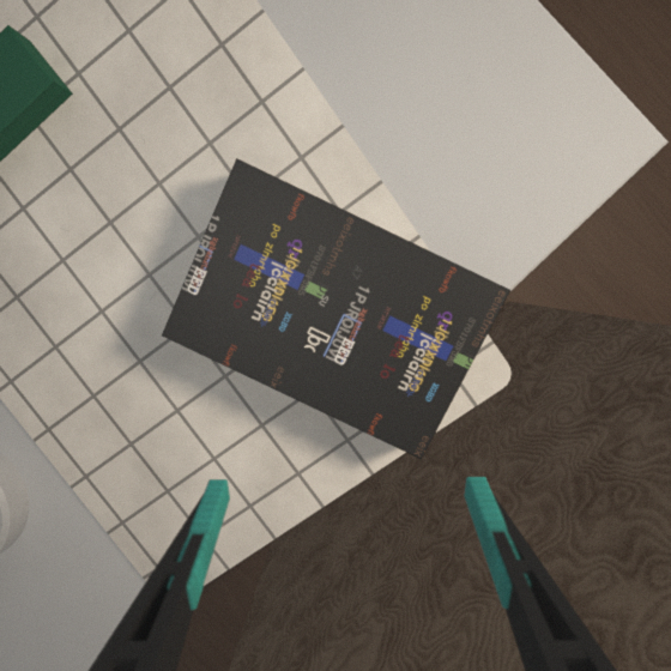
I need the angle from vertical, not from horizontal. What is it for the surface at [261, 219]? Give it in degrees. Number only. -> 90
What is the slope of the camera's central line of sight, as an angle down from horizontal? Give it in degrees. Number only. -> 82
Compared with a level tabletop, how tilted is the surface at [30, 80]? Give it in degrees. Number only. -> 0
